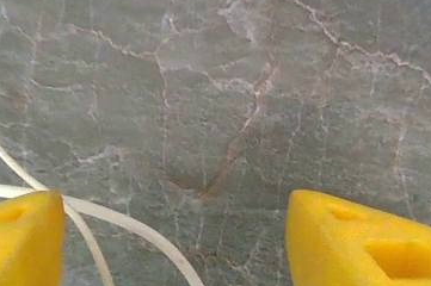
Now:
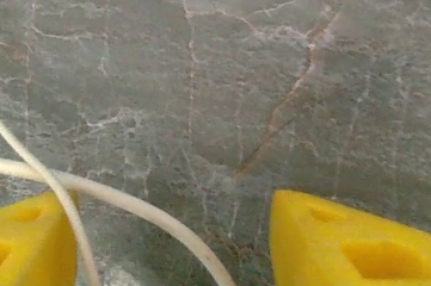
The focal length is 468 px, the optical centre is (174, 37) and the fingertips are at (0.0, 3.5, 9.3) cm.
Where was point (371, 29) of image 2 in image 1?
[300, 80]
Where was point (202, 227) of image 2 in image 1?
[174, 241]
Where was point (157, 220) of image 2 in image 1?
[142, 232]
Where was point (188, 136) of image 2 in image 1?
[162, 167]
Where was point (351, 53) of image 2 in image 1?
[286, 98]
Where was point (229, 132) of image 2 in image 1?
[195, 163]
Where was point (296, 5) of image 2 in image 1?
[245, 62]
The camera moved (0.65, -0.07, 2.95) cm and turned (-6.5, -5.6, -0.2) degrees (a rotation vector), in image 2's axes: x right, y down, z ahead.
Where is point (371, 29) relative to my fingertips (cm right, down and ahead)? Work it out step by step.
Same point in image 1: (300, 80)
Lens distortion: small
Corrected for the turn = (300, 80) rotated by (6.5, 5.6, 0.2) degrees = (350, 28)
Shift in x = 350 - 371 = -21 px
Pixels from centre = 350 - 174 = 176 px
Depth = (focal length · move right - pixels from centre · move ahead) / shift = (468 · 0.65 - 176 · 2.95) / (-21) = (304.2 - 519.2) / (-21) = -215 / (-21) = 10.2 cm
Right of the camera = (x - centre x) · depth / focal length = (371 - 174) · 10.2 / 468 = 4.3 cm
Down from the camera = (y - centre y) · depth / focal length = (29 - 37) · 10.2 / 468 = -0.2 cm
From the fingertips = (right, down, depth) - fingertips = (4.3, -0.2, 10.2) - (0.0, 3.5, 9.3) = (4.3, -3.7, 0.9) cm
Would the fingertips close on that exact spot? no
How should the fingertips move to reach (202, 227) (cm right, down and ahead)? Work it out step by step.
Same point in image 1: (174, 241)
Lens distortion: small
Corrected for the turn = (174, 241) rotated by (6.5, 5.6, 0.2) degrees = (218, 181)
Shift in y = 181 - 227 = -46 px
Pixels from centre = 181 - 37 = 144 px
Depth = (focal length · move down - pixels from centre · move ahead) / shift = (468 · (-0.07) - 144 · 2.95) / (-46) = (-32.76 - 424.8) / (-46) = -457.56 / (-46) = 9.9 cm
Right of the camera = (x - centre x) · depth / focal length = (202 - 174) · 9.9 / 468 = 0.6 cm
Down from the camera = (y - centre y) · depth / focal length = (227 - 37) · 9.9 / 468 = 4.0 cm
From the fingertips = (right, down, depth) - fingertips = (0.6, 4.0, 9.9) - (0.0, 3.5, 9.3) = (0.6, 0.5, 0.6) cm
Would the fingertips close on that exact spot? yes
